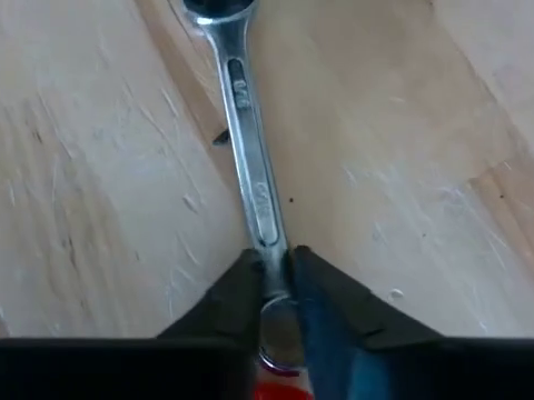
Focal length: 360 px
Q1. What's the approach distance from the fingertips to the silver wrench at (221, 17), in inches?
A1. 0.4 inches

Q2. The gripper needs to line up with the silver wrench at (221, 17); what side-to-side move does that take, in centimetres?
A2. left: 1.7 centimetres

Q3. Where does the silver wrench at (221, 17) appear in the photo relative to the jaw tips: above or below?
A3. above

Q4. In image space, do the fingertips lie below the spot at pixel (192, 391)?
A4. no

